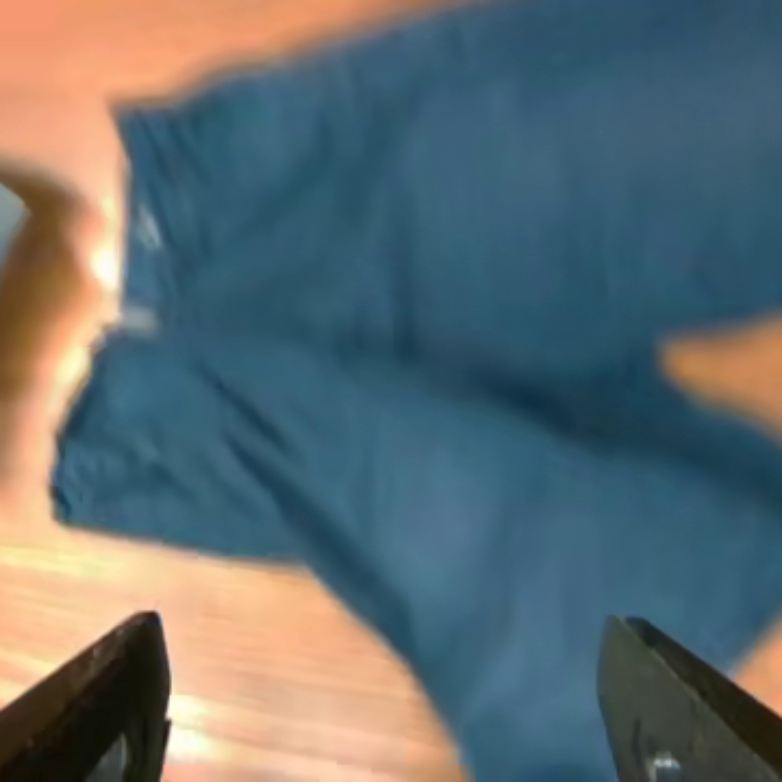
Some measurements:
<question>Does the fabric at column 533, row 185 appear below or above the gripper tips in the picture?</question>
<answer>above</answer>
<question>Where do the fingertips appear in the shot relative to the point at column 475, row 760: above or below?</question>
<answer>above</answer>
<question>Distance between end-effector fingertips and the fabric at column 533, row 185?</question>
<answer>15.9 inches</answer>
